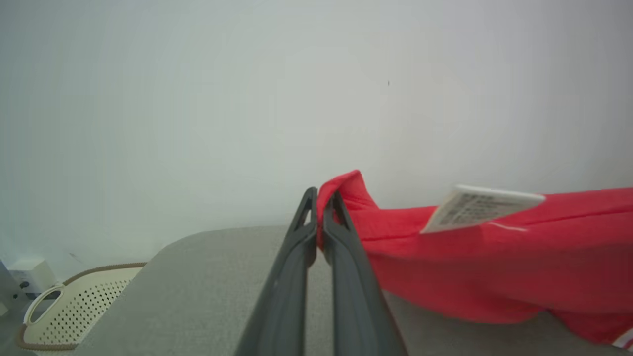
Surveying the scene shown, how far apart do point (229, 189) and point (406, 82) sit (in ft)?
1.560

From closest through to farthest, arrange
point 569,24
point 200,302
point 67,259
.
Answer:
point 200,302
point 569,24
point 67,259

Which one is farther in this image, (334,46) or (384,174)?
(384,174)

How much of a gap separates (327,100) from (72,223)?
2.512 ft

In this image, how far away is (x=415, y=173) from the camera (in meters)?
0.573

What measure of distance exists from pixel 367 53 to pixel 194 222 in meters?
0.581

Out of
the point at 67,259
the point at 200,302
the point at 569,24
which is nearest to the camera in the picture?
the point at 200,302

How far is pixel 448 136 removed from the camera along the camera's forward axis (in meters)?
0.539

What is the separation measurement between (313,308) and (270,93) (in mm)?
433

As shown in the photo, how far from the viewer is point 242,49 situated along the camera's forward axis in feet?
1.572

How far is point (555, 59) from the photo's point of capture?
1.550 feet

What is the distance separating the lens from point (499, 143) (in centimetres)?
54.2

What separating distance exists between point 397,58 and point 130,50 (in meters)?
0.560

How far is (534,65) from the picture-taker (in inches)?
18.83

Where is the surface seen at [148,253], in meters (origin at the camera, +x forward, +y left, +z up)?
(0.652, 0.470, -0.184)

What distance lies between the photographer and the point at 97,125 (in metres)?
0.534

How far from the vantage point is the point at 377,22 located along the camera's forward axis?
45.9 centimetres

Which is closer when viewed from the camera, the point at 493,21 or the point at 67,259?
the point at 493,21

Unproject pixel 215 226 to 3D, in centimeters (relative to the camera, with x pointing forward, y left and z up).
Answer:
(62.3, 26.3, -9.9)

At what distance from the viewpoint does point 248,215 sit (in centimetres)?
61.4

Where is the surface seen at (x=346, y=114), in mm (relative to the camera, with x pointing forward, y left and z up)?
(525, -69, 164)

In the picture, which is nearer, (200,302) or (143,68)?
(200,302)

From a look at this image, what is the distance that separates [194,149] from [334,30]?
1.321 ft
